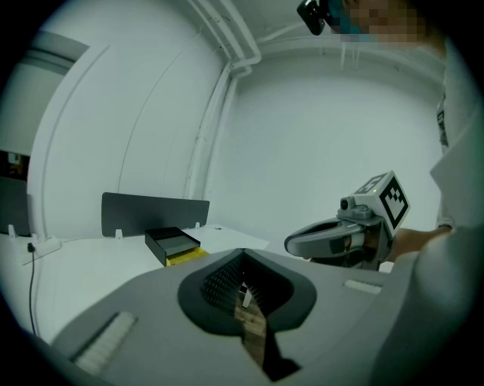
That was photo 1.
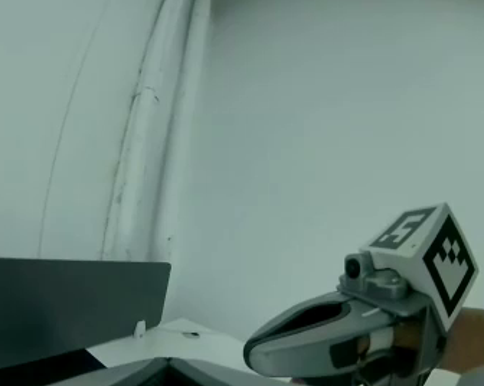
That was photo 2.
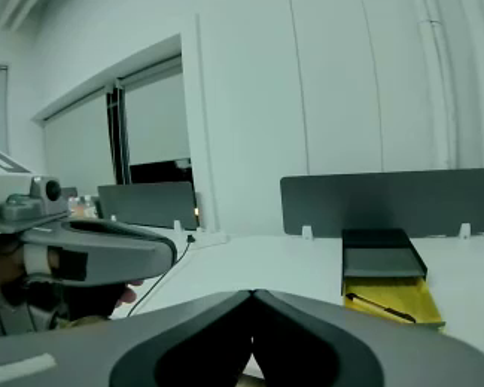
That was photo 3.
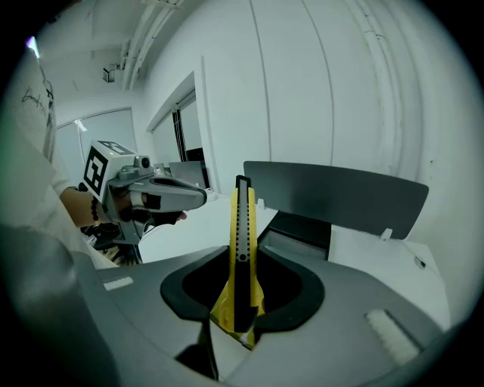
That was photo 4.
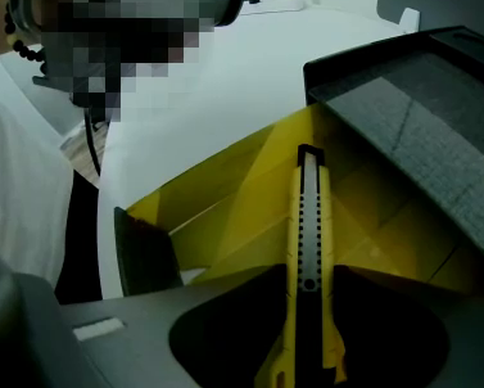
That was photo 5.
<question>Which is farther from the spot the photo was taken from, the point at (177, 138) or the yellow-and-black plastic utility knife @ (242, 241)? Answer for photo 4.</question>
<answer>point at (177, 138)</answer>
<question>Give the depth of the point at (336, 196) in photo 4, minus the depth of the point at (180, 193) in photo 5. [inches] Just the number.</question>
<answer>8.5</answer>
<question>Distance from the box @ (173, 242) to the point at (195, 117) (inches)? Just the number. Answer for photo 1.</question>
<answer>40.7</answer>
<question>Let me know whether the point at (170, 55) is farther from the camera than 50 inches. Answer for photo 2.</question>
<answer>No</answer>
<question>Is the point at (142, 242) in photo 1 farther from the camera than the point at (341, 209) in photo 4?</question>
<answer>Yes</answer>
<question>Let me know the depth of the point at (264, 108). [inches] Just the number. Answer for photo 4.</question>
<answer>20.0</answer>
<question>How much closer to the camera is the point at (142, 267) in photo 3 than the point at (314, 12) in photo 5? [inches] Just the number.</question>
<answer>8.9</answer>
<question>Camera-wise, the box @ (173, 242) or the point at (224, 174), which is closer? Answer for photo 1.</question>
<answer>box @ (173, 242)</answer>
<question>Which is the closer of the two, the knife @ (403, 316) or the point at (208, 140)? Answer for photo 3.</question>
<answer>knife @ (403, 316)</answer>
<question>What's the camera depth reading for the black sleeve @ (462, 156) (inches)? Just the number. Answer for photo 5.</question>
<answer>2.3</answer>
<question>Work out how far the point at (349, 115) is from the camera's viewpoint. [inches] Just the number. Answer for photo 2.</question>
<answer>36.3</answer>
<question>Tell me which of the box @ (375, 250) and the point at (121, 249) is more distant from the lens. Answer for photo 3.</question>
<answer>box @ (375, 250)</answer>
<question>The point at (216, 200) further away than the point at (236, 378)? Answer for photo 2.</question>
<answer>Yes</answer>
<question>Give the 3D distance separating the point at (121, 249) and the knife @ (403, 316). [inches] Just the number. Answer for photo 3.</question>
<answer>20.9</answer>
